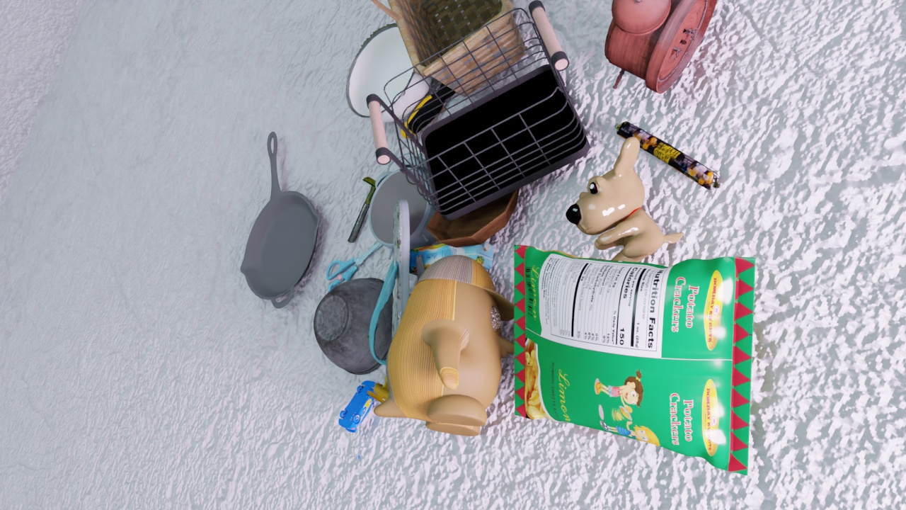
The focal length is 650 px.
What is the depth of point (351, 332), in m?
0.908
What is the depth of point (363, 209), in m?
1.005
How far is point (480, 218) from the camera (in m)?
0.825
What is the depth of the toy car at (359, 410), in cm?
91.6
